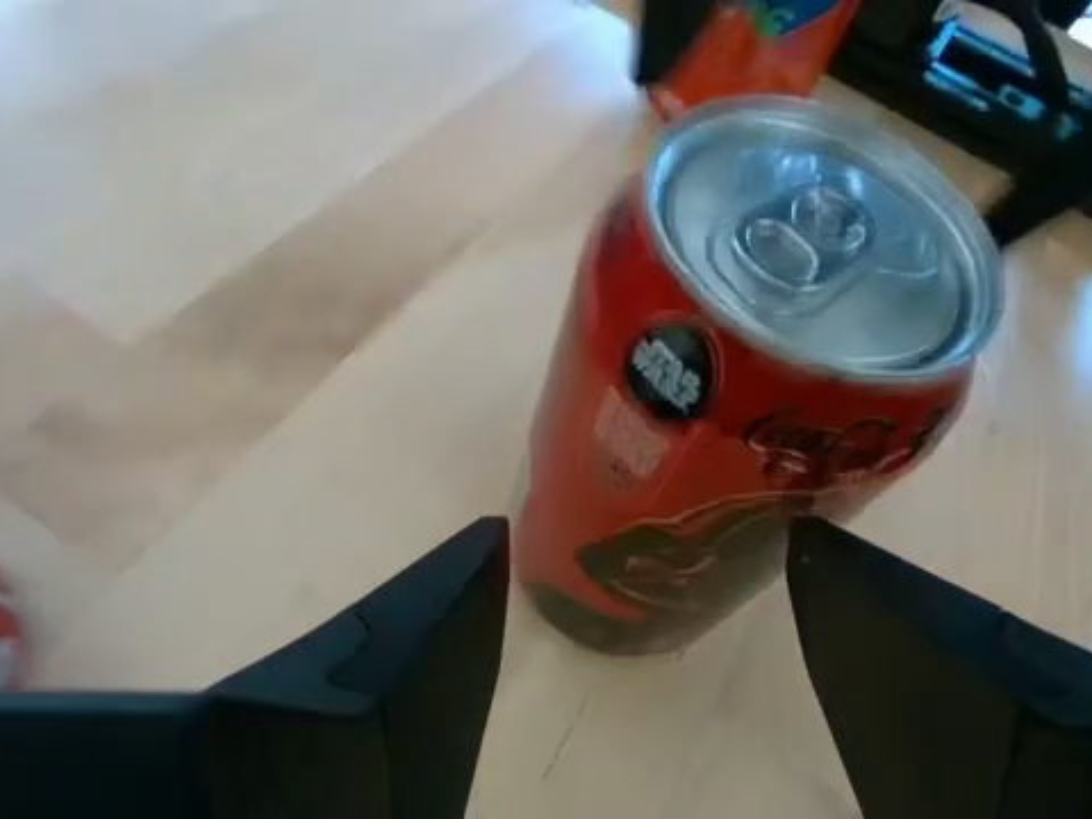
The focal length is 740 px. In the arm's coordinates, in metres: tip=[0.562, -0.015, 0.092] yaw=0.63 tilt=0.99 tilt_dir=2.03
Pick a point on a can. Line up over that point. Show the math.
Can: pixel (788, 296)
Where the gripper would land: (535, 700)
Gap right in the picture ≈ 0.009 m
Gap up in the picture ≈ 0.019 m
Picture right, in the arm's axes = (cos(yaw), sin(yaw)) = (cos(0.63), sin(0.63)) = (0.808, 0.589)
Picture up, in the arm's axes = (-sin(yaw), cos(yaw)) = (-0.589, 0.808)
Move = gap right × picture right + gap up × picture up = 0.009 × (0.808, 0.589) + 0.019 × (-0.589, 0.808) = (-0.004, 0.021) m
Target = tip + move = (0.562, -0.015) + (-0.004, 0.021) = (0.558, 0.006) m
Distance to move = √((-0.004)² + 0.021²) = 0.021 m
Lined up before the move (within 0.02 m)? 0.021 ≥ 0.02, so no
